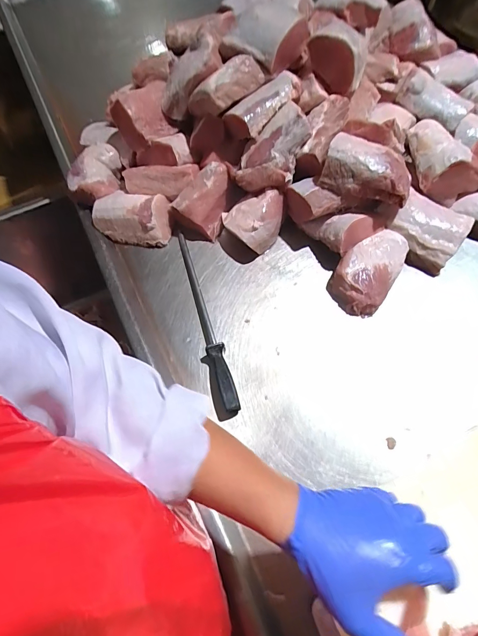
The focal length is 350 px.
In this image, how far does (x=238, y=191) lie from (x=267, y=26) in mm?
419

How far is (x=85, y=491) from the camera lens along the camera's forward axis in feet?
0.672

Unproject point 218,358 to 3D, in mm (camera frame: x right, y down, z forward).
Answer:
(-36, 71, 612)

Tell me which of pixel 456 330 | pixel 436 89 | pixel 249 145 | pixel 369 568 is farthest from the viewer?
pixel 436 89

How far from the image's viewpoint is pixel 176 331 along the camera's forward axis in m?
0.673

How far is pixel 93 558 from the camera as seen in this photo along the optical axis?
202 millimetres

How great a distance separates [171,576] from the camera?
0.254 m

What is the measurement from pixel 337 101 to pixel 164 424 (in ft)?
2.511

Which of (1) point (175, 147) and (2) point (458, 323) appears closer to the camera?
(2) point (458, 323)

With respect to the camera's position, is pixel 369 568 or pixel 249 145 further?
pixel 249 145

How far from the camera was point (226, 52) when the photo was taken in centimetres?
82.2

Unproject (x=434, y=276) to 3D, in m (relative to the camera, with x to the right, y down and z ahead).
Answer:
(0.392, -0.082, 0.698)

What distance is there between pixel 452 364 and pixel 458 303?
13.3cm

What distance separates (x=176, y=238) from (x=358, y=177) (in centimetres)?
38.9

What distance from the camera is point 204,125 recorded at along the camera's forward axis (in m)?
0.774

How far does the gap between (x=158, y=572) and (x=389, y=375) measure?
0.507 metres

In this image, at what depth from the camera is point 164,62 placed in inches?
36.63

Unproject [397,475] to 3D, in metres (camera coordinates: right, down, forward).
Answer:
(0.242, 0.241, 0.531)

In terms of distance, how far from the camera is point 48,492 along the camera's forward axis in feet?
0.597

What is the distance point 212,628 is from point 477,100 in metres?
1.221

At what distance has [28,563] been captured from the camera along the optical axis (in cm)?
17.1

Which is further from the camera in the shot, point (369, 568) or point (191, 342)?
point (191, 342)

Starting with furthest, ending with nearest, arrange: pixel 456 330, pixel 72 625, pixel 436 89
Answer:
pixel 436 89
pixel 456 330
pixel 72 625
